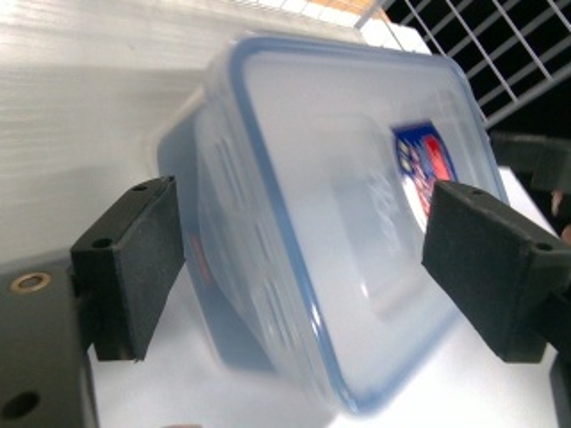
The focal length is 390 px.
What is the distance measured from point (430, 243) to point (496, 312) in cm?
3.0

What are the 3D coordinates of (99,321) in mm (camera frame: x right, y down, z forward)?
(-37, 21, 76)

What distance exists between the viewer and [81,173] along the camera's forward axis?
0.162 metres

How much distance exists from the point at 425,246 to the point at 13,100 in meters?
0.171

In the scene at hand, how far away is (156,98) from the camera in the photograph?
20.8cm

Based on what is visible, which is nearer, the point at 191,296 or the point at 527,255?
the point at 527,255

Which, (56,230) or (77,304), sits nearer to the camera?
(77,304)

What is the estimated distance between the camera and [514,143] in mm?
241

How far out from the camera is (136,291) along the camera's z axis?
8.0 cm

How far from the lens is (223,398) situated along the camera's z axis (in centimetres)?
15.6

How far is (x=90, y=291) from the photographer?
74 mm

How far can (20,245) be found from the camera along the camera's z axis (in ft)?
0.448

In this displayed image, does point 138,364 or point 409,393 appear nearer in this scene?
point 138,364

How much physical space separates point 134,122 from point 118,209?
0.120 metres

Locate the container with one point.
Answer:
[320, 145]

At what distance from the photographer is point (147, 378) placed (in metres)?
0.142

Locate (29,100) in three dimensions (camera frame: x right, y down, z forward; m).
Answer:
(-0.110, -0.049, 0.163)

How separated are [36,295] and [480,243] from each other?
0.092 m
